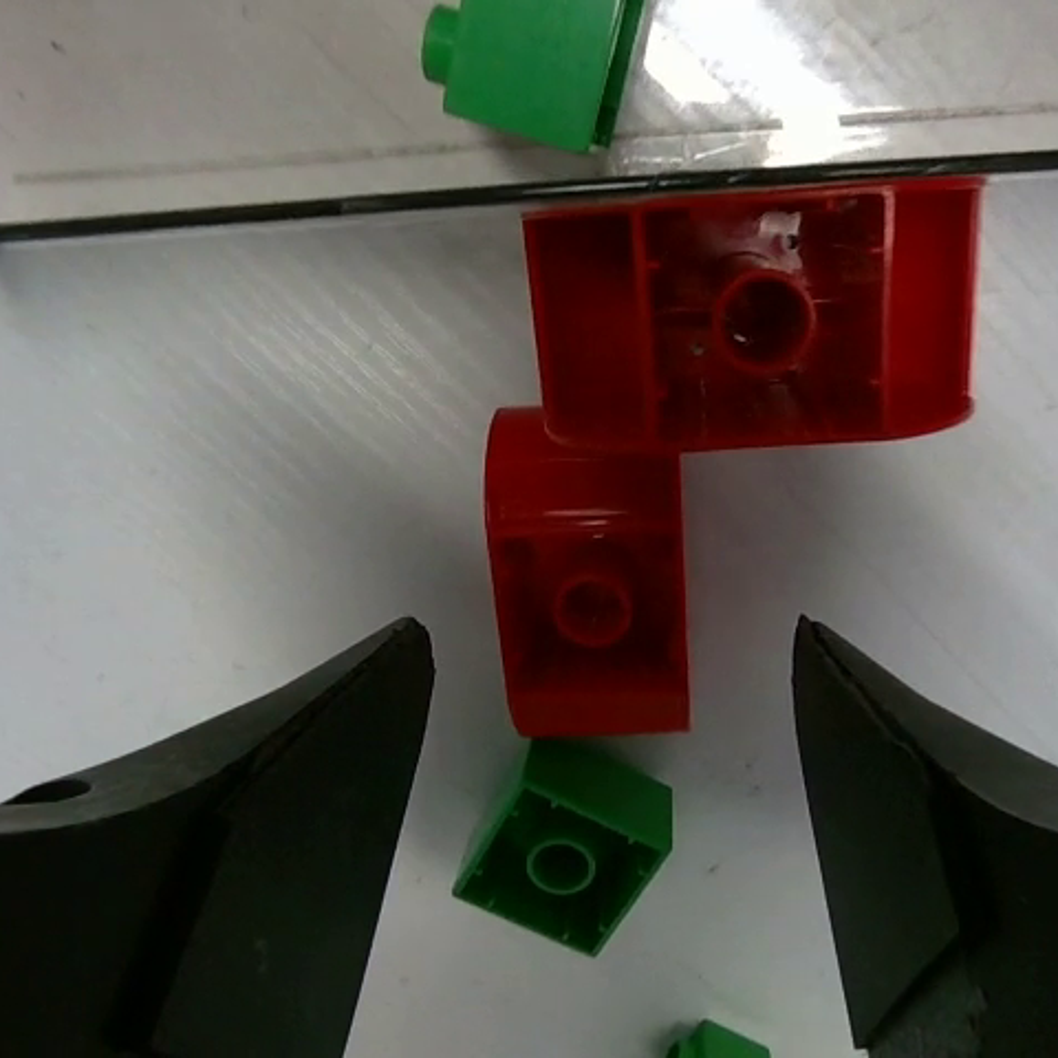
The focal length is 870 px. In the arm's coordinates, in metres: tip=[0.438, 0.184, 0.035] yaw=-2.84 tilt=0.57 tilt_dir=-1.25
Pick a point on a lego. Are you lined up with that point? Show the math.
Lego: at (574, 838)
Going straight down, the gripper lands at: (610, 637)
Error right in the image ~ -0.008 m
Error up in the image ~ -0.042 m
Image right, in the arm's axes = (cos(yaw), sin(yaw)) = (cos(-2.84), sin(-2.84)) = (-0.955, -0.297)
Image up, in the arm's axes = (-sin(yaw), cos(yaw)) = (0.297, -0.955)
Move = error right * image right + error up * image up = -0.008 * (-0.955, -0.297) + (-0.042) * (0.297, -0.955) = (-0.005, 0.042) m
Goal = tip + move = (0.438, 0.184) + (-0.005, 0.042) = (0.433, 0.226) m
Distance to move = sqrt((-0.005)**2 + 0.042**2) = 0.042 m
Lined up (within 0.02 m)? 0.042 >= 0.02, so no
